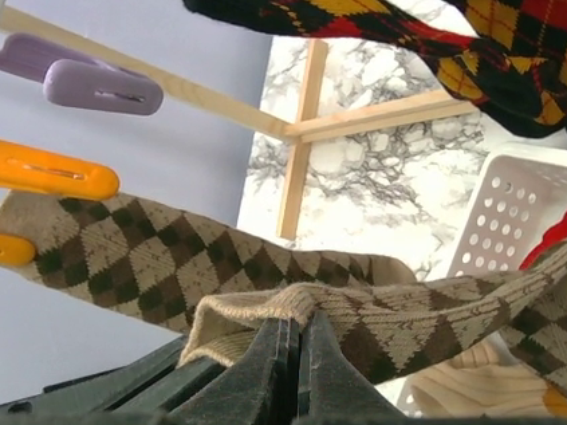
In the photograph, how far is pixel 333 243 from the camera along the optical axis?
62.8cm

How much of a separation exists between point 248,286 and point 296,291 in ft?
0.601

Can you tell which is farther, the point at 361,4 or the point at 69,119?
the point at 69,119

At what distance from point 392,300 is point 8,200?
19.4 cm

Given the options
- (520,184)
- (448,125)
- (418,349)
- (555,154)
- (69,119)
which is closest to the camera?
(418,349)

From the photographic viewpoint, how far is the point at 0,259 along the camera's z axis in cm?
25.3

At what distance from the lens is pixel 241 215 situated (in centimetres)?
82.4

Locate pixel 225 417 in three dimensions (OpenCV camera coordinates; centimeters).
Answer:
(-0.8, 3.0, 7.4)

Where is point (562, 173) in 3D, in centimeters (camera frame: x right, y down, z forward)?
(19.0, -2.7, 34.7)

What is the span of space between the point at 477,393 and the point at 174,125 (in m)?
0.617

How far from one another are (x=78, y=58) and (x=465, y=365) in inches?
12.61

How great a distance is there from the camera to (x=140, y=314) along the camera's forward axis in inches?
11.27

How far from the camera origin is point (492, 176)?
375 mm

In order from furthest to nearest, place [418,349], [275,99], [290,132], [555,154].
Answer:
[275,99] → [290,132] → [555,154] → [418,349]

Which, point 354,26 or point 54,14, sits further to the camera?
point 54,14

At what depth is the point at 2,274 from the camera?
2.291 ft

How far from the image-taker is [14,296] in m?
0.705

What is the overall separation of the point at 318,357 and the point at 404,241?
44.9 cm

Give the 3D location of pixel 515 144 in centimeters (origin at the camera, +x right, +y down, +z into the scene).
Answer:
(16.1, -4.8, 35.7)

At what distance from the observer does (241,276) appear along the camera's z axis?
0.324 m

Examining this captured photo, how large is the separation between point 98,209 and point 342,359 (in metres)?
0.218

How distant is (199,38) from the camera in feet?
2.792
